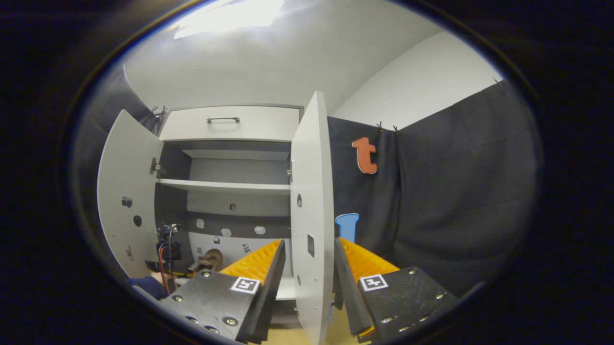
From the viewpoint of this photo, the handle near (223, 120) is 413 millimetres away.
The z-distance from the camera to the spot at pixel (365, 101) is 1835 millimetres.
The spot at pixel (416, 201) appears at a camera distance of 751 millimetres.
The camera sees the spot at pixel (323, 220) at a depth of 167 millimetres.
